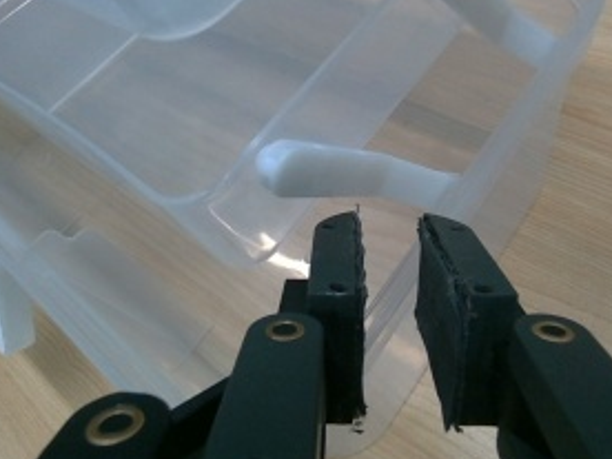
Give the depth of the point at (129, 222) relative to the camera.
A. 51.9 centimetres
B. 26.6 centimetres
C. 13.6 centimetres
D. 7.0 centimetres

B. 26.6 centimetres

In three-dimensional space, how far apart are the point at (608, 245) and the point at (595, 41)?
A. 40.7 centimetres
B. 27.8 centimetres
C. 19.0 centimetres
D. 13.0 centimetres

D. 13.0 centimetres

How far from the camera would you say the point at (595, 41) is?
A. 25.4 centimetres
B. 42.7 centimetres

A. 25.4 centimetres

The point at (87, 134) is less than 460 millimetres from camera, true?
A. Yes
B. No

A. Yes

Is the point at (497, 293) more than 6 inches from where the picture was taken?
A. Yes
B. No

B. No

